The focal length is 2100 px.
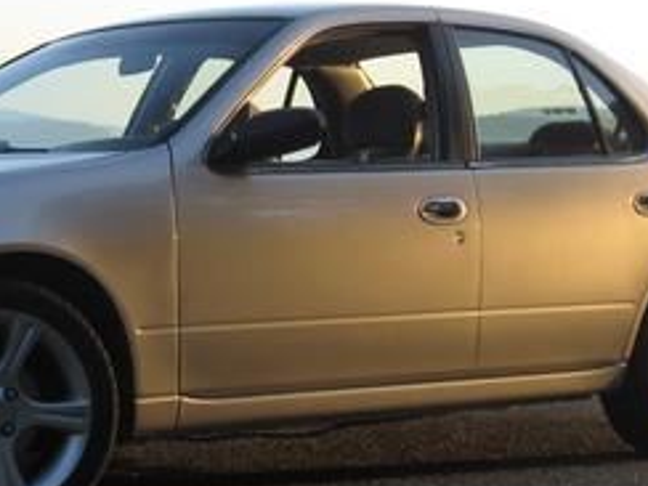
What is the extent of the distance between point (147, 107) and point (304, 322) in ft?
2.82

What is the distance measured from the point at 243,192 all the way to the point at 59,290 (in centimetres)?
69

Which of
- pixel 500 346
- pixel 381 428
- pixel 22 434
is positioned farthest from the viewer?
pixel 381 428

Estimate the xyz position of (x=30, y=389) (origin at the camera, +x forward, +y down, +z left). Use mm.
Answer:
(6143, 431, 865)

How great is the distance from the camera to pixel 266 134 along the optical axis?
6.43 metres

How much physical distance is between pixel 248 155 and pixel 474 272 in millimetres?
1017

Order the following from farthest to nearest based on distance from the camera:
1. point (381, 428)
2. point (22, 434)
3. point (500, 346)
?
point (381, 428)
point (500, 346)
point (22, 434)

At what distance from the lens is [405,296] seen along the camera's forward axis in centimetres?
691

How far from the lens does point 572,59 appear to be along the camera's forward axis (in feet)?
25.6

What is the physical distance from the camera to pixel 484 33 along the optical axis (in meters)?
7.52

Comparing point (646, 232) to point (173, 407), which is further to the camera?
point (646, 232)

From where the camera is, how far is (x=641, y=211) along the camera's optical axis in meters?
7.63

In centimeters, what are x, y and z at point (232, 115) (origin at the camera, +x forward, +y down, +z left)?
(663, -40, 29)

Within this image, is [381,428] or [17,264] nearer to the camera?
[17,264]

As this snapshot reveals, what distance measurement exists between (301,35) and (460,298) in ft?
3.37

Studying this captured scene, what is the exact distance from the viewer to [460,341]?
7.08 meters

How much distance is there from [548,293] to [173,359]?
155 cm

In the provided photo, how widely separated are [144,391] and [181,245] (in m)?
0.46

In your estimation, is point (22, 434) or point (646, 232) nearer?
point (22, 434)

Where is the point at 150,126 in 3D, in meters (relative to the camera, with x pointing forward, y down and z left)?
(6.65, -0.37, 0.55)

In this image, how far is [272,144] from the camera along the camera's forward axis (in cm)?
646

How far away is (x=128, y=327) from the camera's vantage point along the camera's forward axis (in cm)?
627

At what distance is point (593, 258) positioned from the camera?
745 centimetres
